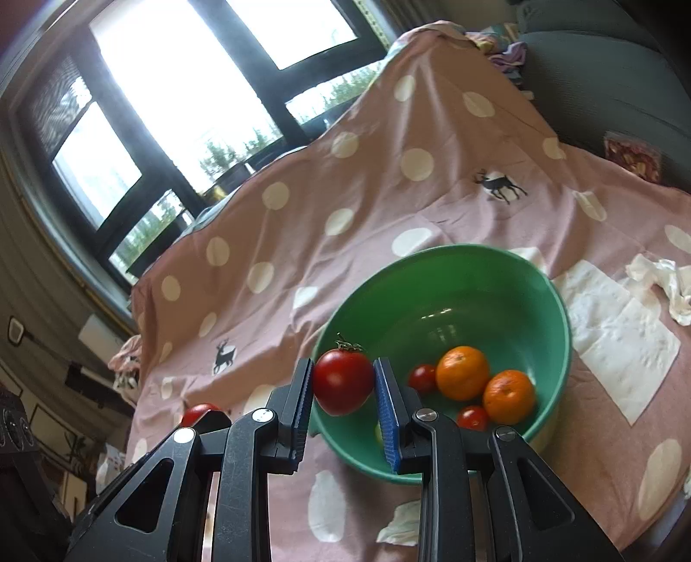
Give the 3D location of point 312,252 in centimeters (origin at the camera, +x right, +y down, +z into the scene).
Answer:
(-6.4, -8.9, 52.3)

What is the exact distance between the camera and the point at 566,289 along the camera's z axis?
0.706 feet

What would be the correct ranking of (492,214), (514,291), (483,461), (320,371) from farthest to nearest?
(492,214)
(514,291)
(320,371)
(483,461)

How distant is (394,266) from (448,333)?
0.088m

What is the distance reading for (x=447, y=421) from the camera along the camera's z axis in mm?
74

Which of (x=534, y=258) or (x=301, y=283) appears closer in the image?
(x=534, y=258)

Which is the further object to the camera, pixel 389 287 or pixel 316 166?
pixel 316 166

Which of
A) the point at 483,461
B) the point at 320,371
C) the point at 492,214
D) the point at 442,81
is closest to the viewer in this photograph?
the point at 483,461

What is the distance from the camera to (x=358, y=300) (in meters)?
0.266

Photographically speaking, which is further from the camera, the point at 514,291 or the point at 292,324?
the point at 292,324

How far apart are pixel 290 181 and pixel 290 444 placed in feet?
2.001

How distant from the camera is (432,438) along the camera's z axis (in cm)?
6.9

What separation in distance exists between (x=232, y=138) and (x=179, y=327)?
0.975 metres

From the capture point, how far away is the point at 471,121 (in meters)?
0.389

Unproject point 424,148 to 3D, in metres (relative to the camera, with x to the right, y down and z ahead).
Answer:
(0.160, -0.296, 0.457)

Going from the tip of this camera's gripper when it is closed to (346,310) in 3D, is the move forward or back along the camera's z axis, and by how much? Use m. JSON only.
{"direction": "forward", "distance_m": 0.132}

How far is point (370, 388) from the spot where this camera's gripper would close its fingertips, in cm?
2.0

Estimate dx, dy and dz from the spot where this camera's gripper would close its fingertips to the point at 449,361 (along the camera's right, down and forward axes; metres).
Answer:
(0.084, 0.016, 0.072)

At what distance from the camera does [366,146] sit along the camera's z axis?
0.520 m

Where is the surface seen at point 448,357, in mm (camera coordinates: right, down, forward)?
(86, 50, 205)

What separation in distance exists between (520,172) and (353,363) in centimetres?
47.6

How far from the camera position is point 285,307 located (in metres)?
0.465

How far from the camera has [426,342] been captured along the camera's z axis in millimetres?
264

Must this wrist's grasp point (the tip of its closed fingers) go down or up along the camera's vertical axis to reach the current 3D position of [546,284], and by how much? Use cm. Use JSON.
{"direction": "up", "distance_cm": 4.6}

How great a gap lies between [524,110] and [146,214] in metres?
1.588

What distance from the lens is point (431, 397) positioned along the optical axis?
0.734 feet

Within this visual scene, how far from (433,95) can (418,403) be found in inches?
22.41
